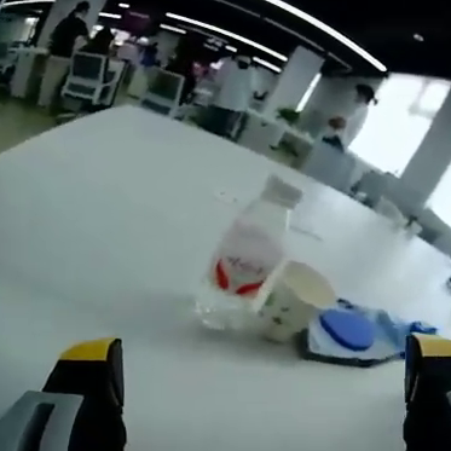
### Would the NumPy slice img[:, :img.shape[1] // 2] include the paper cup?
no

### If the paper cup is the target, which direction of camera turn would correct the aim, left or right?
right

